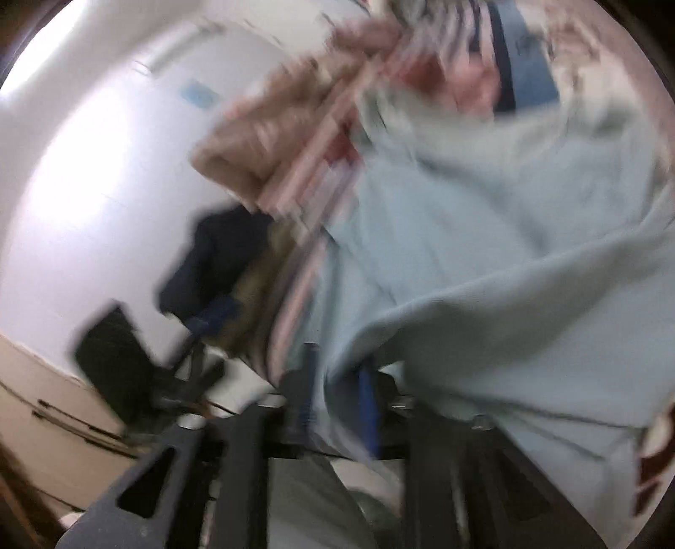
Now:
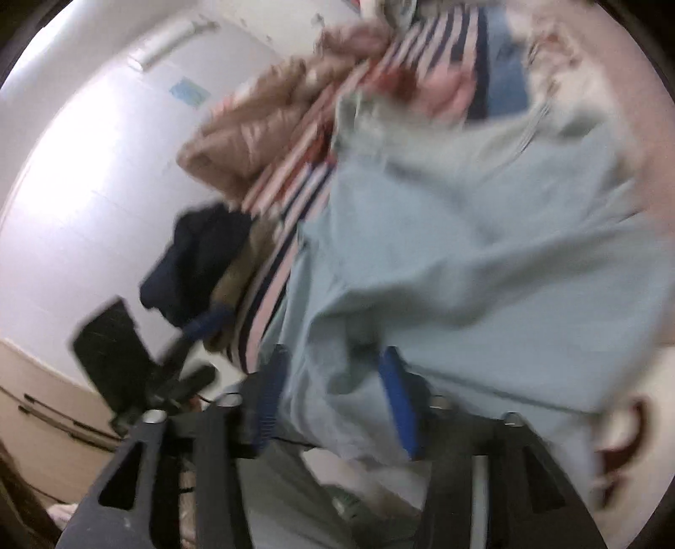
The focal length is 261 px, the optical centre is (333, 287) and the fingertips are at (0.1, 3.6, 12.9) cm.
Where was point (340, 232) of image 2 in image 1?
[371, 233]
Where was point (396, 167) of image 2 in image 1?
[427, 164]
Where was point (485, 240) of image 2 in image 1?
[529, 245]
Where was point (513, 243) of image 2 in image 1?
[558, 246]
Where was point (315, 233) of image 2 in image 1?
[344, 233]
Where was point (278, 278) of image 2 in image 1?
[302, 279]
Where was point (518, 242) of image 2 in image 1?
[563, 246]
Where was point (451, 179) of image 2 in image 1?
[486, 176]
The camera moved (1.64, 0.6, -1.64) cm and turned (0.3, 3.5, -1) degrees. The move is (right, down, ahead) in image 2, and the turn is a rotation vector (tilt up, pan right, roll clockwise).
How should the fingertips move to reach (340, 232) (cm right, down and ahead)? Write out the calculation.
Same point in image 1: (371, 233)
Lens distortion: small
Without the rotation = (371, 233) rotated by (-0.3, -3.5, 1) degrees = (356, 235)
Shift in x = 356 - 340 = 16 px
Pixels from centre = 356 - 333 = 23 px
Depth = (focal length * move right - pixels from centre * move ahead) / shift = (261 * 1.64 - 23 * (-1.64)) / 16 = (428.04 - (-37.72)) / 16 = 465.76 / 16 = 29.1 cm
Right of the camera = (x - centre x) * depth / focal length = (340 - 333) * 29.1 / 261 = 0.8 cm
Down from the camera = (y - centre y) * depth / focal length = (232 - 287) * 29.1 / 261 = -6.1 cm
Offset = (right, down, depth) - fingertips = (0.8, -6.1, 29.1) - (0.1, 3.6, 12.9) = (0.7, -9.7, 16.2) cm
Is that point where the fingertips would close? no
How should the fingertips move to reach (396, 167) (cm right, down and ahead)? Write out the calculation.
Same point in image 1: (427, 164)
Lens distortion: too large to triangulate
Estimated depth ~ 25.5 cm
Right of the camera ~ 6.9 cm
Down from the camera ~ -12.9 cm
Offset = (right, down, depth) - fingertips = (6.9, -12.9, 25.5) - (0.1, 3.6, 12.9) = (6.8, -16.5, 12.6) cm
Is that point where the fingertips would close? no
